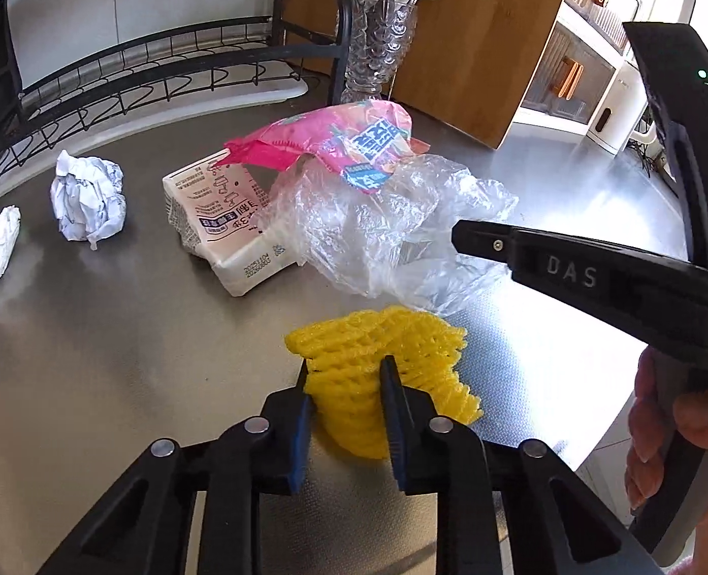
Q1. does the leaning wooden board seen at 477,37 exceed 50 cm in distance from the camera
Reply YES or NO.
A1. NO

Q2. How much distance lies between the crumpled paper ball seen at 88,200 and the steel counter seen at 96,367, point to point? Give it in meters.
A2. 0.096 m or so.

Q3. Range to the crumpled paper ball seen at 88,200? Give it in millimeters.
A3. Estimated at 128 mm.

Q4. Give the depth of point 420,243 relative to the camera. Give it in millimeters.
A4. About 137 mm.

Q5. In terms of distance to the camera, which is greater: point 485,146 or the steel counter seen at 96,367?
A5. Point 485,146 is deeper.

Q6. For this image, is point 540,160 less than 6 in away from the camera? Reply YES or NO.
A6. NO

